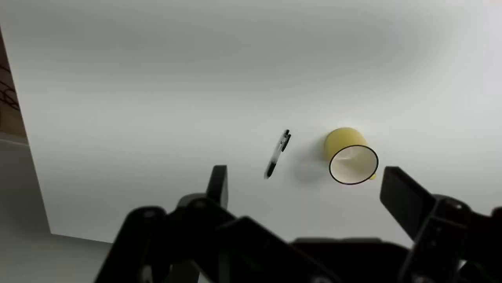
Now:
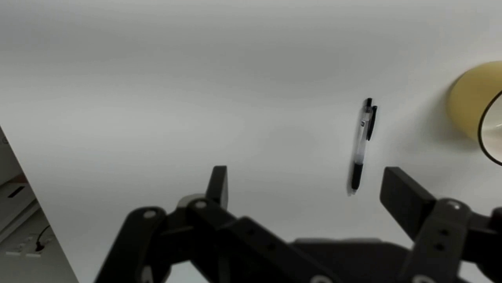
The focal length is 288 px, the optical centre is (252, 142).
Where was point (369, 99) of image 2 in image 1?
[288, 130]
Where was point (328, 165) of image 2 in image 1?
[256, 160]
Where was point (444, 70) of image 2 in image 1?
[327, 125]
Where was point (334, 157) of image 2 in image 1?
[261, 157]
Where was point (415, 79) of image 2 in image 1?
[313, 126]
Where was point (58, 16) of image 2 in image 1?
[98, 25]
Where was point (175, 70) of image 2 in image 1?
[176, 83]
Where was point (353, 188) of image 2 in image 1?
[268, 175]
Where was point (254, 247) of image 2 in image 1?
on the gripper
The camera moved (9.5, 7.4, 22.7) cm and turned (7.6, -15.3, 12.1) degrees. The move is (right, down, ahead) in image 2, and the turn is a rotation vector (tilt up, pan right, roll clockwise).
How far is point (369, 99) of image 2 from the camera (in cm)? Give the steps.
In image 1: (288, 130)
Lens distortion: small
Corrected for the turn = (288, 130) rotated by (-7.6, 15.3, -12.1) degrees = (371, 152)
Disparity in y = 152 - 99 = 53 px
Pixels from centre = 152 - 142 = 10 px
Depth = (focal length * move down - pixels from centre * move ahead) / disparity = (288 * 7.4 - 10 * 22.7) / 53 = (2131.2 - 227) / 53 = 1904.2 / 53 = 35.9 cm
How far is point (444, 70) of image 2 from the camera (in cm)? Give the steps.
In image 1: (327, 125)
Lens distortion: small
Corrected for the turn = (327, 125) rotated by (-7.6, 15.3, -12.1) degrees = (415, 138)
Disparity in y = 138 - 70 = 68 px
Pixels from centre = 138 - 142 = -4 px
Depth = (focal length * move down - pixels from centre * move ahead) / disparity = (288 * 7.4 - (-4) * 22.7) / 68 = (2131.2 - (-90.8)) / 68 = 2222 / 68 = 32.7 cm
